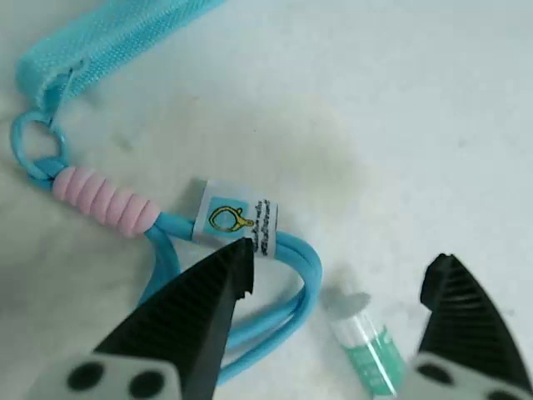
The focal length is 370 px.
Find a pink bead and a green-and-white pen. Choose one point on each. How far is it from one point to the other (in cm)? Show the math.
Pink bead: pixel (103, 202), depth: about 14.8 cm
Green-and-white pen: pixel (362, 355), depth: about 17.3 cm
Difference in the image plane: about 12.8 cm
Depth difference = 17.3 - 14.8 = 2.5 cm
Distance = sqrt(difference in the image plane^2 + depth difference^2) = sqrt(12.8^2 + 2.5^2) = 13.0 cm
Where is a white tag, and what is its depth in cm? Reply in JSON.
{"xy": [233, 219], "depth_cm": 16.2}
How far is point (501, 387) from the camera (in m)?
0.072
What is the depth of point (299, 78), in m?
0.188
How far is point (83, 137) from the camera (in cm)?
16.0
